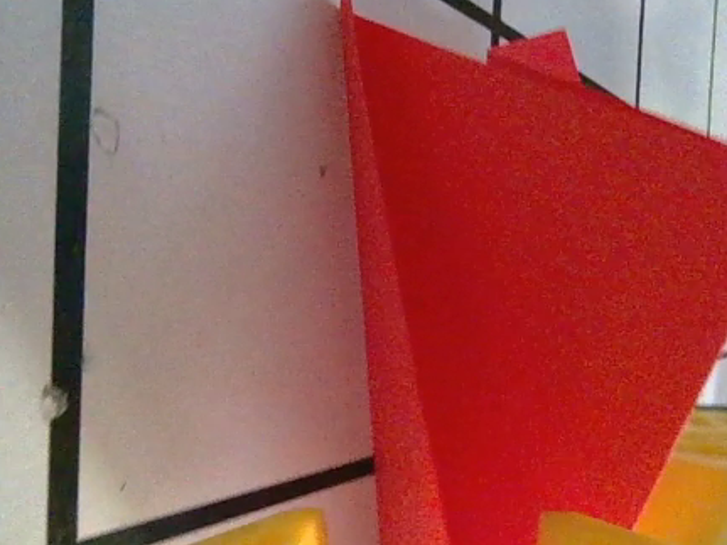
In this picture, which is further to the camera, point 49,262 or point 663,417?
point 663,417

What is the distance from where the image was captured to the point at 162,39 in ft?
0.317

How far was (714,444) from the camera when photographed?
5.67 inches

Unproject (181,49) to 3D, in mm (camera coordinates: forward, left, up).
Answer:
(99, 26, 32)

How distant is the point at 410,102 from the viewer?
0.122m

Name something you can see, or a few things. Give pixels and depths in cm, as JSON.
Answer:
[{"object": "white tiled table", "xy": [186, 228], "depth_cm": 10.1}]

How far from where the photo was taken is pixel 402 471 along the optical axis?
12.6cm

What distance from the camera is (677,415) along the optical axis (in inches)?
4.25

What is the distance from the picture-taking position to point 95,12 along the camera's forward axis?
90mm

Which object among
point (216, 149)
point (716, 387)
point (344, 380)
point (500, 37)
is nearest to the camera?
point (216, 149)

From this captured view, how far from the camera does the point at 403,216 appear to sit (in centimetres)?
12.2

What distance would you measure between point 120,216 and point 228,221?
0.057 feet

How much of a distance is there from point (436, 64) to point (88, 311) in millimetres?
72

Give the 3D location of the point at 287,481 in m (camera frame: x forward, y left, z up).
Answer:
(0.118, 0.013, -0.037)

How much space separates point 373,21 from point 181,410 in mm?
79

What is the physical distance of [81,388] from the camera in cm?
9.0

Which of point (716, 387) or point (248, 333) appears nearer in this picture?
point (248, 333)
